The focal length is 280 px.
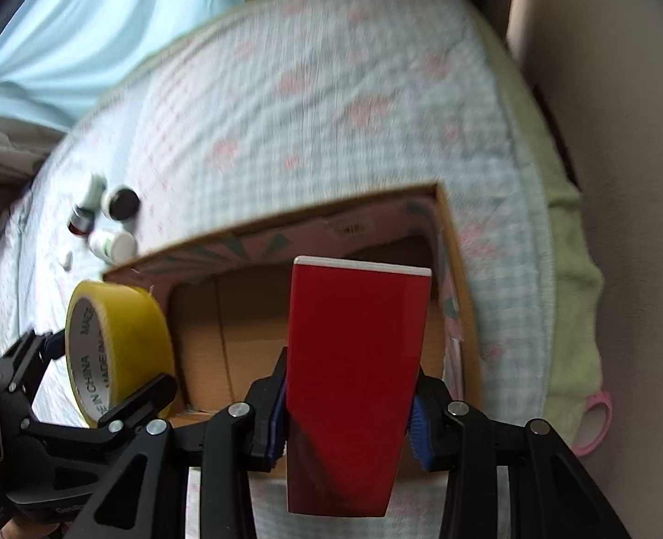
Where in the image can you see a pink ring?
[596, 418]

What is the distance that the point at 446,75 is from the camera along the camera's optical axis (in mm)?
230

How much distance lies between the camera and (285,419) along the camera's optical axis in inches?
3.40

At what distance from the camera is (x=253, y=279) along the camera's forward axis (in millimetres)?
263

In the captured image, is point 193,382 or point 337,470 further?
point 193,382

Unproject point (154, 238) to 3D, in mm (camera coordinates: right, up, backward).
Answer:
(-235, 43, -323)

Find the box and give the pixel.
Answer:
(271, 227)

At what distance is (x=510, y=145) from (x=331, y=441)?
0.27m

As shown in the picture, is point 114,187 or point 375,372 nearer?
point 375,372

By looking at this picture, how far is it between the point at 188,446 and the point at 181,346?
0.26 meters

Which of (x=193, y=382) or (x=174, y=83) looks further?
(x=174, y=83)

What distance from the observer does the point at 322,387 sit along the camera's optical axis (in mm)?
86

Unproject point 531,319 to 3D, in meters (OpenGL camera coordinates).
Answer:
(0.166, -0.041, -0.191)

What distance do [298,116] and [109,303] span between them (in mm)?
253

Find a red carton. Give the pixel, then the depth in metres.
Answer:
(354,375), 0.086 metres

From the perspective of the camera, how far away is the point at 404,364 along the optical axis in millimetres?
86

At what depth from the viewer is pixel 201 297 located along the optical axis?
0.925 ft

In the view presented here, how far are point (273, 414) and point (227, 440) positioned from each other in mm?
19

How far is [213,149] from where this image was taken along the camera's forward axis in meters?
0.30

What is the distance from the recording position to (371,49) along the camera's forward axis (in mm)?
258
